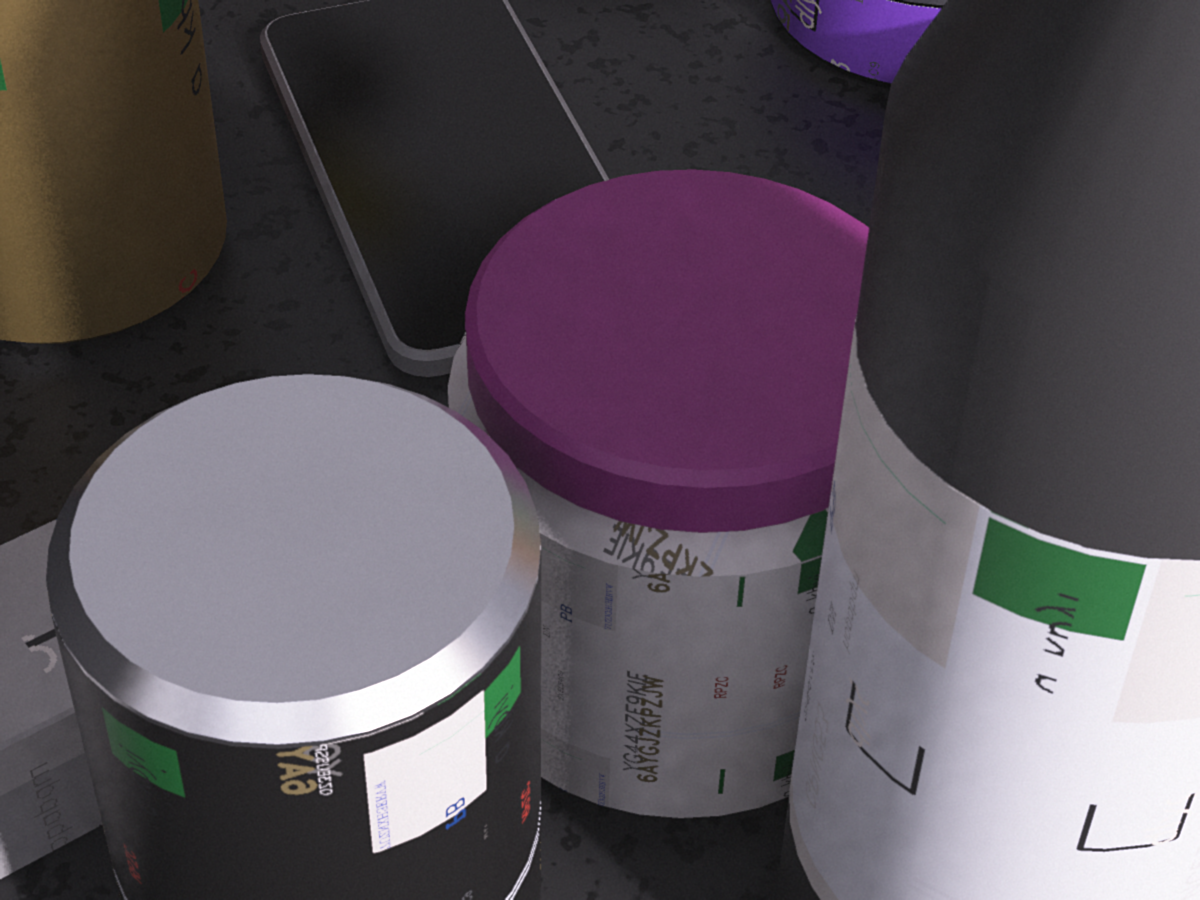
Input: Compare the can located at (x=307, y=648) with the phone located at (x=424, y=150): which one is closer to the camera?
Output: can
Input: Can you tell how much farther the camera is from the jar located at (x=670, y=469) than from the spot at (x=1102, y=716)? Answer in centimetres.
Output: 6.1
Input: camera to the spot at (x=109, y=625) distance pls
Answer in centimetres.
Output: 31.7
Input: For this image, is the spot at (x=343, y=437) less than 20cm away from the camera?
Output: nope
